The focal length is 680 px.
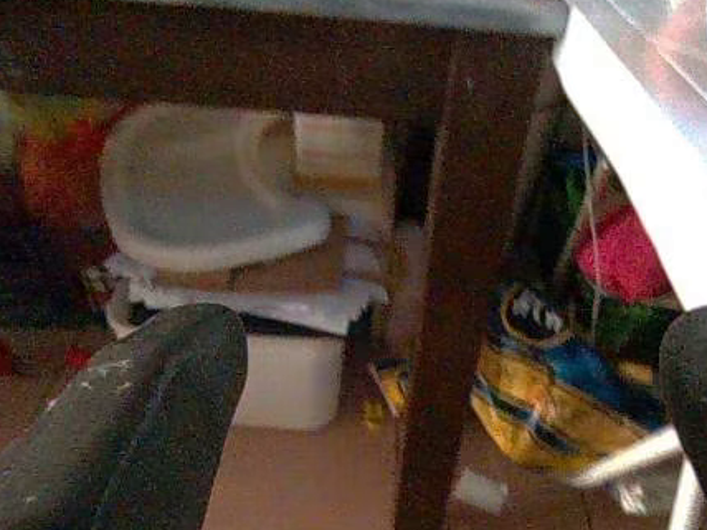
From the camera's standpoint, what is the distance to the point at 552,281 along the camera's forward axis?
99.0 centimetres

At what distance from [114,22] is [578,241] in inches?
27.65

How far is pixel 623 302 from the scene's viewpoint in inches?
34.63

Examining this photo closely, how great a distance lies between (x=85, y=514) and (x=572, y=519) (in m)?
0.924

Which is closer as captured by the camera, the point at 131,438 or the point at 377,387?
the point at 131,438

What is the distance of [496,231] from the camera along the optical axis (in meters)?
0.506

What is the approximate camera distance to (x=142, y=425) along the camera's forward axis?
69mm

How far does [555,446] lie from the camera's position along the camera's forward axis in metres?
0.753

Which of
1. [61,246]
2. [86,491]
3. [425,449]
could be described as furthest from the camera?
[61,246]

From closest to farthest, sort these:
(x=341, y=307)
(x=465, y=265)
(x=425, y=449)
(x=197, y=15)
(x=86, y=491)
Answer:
(x=86, y=491) < (x=197, y=15) < (x=465, y=265) < (x=425, y=449) < (x=341, y=307)

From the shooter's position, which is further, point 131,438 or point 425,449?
point 425,449

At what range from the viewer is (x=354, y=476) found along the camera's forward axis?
36.19 inches

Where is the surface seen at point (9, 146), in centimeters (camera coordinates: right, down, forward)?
(-48.0, -16.5, 99.9)

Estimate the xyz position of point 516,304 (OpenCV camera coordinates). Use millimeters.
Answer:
(220, 54, 896)

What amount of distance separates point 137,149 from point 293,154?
225 mm

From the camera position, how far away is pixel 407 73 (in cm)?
44.0

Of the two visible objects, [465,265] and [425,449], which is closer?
[465,265]

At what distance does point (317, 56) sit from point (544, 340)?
0.531 meters

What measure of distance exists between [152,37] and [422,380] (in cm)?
37.1

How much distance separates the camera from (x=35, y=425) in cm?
6.9

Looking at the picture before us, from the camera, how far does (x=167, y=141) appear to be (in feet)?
3.438

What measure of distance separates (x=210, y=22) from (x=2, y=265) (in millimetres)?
747

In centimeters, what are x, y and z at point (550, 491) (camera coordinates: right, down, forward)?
(27.3, 31.4, 89.7)
